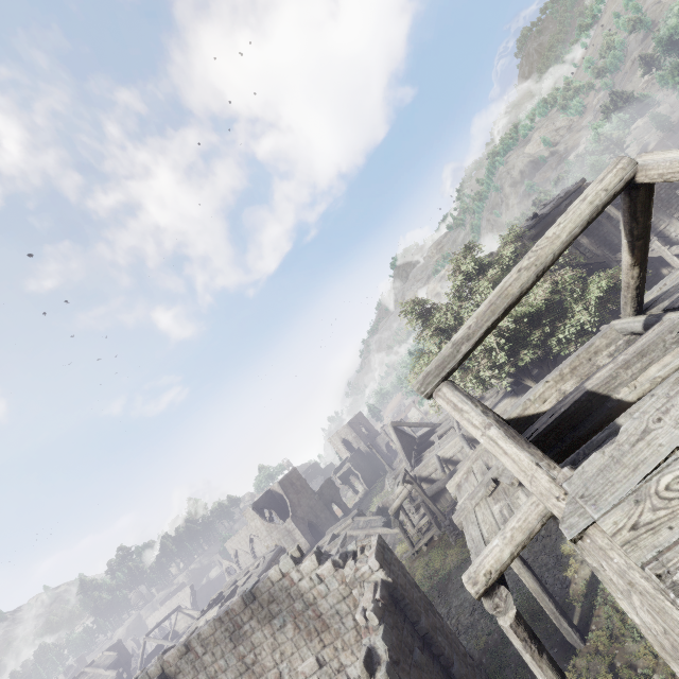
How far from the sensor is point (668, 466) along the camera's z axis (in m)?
3.12

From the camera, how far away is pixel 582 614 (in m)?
10.5

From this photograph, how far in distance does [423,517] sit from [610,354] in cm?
2024

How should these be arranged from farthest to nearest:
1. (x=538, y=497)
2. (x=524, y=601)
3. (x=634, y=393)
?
1. (x=524, y=601)
2. (x=634, y=393)
3. (x=538, y=497)

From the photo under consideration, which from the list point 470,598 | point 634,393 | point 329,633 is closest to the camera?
point 634,393

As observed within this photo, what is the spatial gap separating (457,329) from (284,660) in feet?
51.4

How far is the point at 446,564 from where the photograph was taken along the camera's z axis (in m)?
18.6

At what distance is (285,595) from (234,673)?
3660mm

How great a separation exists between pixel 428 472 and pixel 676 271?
1874 centimetres

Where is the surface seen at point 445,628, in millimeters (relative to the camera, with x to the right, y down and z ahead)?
(3398, 9307, 10930)

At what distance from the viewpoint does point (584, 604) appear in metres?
10.8

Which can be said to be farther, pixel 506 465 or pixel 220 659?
pixel 220 659

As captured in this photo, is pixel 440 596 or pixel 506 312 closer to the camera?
pixel 506 312

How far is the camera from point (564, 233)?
564 cm

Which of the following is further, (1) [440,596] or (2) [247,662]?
(1) [440,596]

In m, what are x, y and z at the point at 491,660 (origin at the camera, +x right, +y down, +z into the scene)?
(5.29, 11.16, 11.80)

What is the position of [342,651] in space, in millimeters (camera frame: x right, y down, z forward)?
(87, 10203, 11086)

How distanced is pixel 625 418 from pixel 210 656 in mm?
15382

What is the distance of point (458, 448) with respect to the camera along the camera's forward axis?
76.7 feet

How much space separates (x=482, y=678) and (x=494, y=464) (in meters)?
7.86

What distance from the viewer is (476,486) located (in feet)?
27.7

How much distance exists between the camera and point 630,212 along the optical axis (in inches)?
238

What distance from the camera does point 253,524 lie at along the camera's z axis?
4219cm
